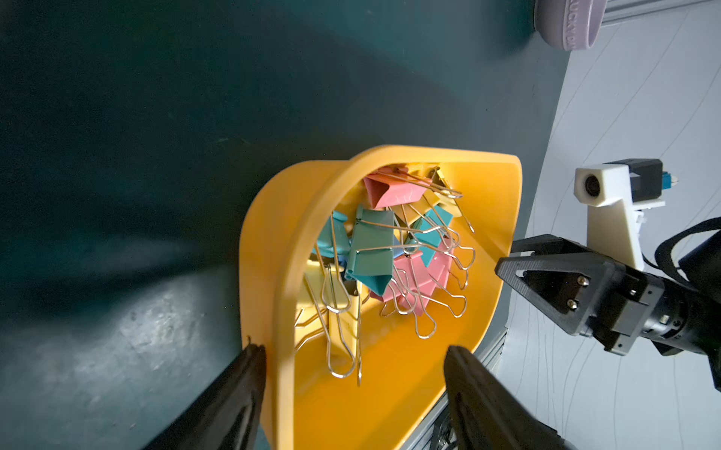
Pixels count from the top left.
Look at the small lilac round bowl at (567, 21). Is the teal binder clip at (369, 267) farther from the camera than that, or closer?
closer
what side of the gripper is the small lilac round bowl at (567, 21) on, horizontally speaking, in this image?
right
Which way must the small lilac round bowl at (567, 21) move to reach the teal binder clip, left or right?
left
